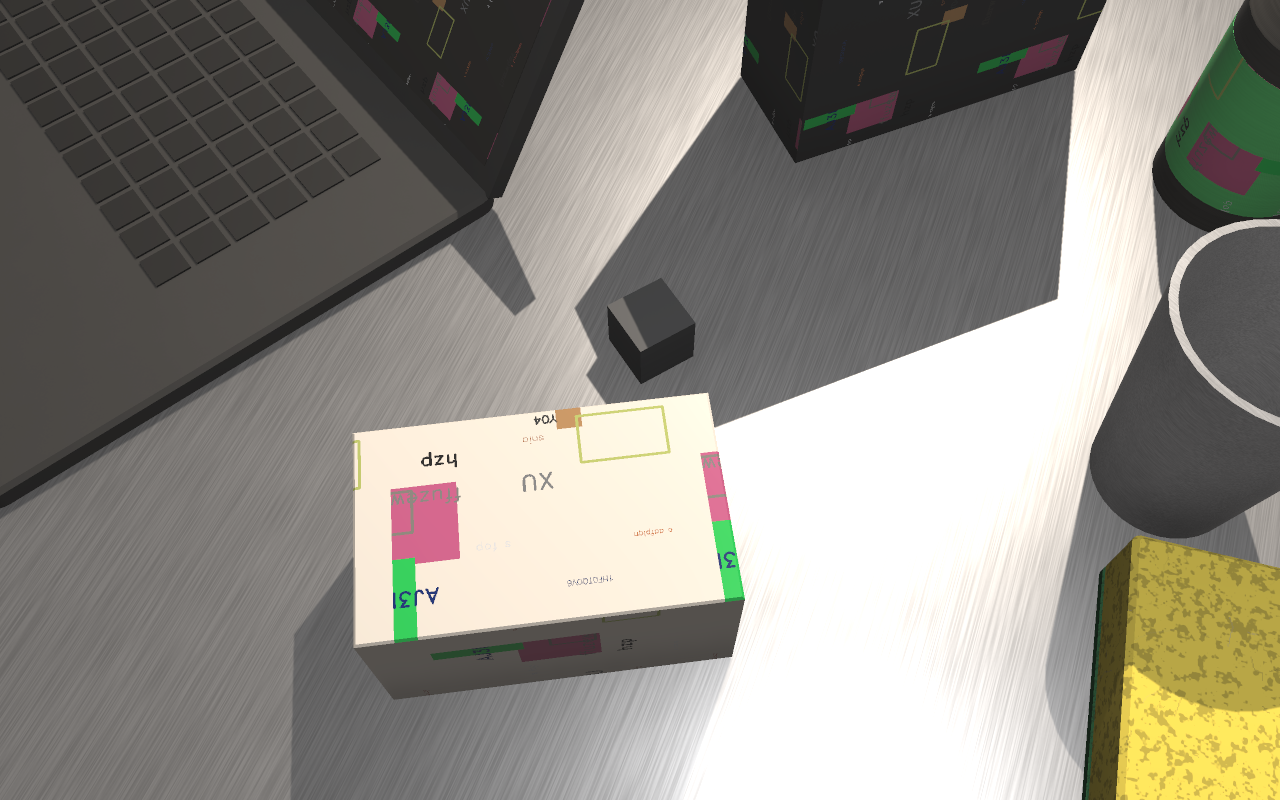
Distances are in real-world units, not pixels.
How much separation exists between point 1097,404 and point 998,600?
0.322ft

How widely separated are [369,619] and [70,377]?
0.638ft

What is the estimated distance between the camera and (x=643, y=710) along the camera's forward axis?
1.325 ft

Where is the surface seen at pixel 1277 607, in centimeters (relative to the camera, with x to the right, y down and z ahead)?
(21.5, 7.0, 38.3)

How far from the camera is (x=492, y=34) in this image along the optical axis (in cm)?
47.8

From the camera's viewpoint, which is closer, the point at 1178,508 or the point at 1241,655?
the point at 1241,655

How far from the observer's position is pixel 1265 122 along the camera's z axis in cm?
44.7

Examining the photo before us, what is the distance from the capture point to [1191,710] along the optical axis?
1.203 ft

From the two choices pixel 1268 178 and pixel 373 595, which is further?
pixel 1268 178

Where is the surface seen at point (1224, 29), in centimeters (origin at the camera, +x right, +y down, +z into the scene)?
(29.0, -18.4, 56.4)

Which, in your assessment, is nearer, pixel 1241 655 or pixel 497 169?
pixel 1241 655

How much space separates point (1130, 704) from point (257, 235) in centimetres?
38.6

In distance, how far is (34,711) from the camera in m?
0.405

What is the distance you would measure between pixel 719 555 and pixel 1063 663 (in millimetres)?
144

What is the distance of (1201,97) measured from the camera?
1.552ft

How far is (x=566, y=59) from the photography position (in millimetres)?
557

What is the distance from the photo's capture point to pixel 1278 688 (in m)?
0.370
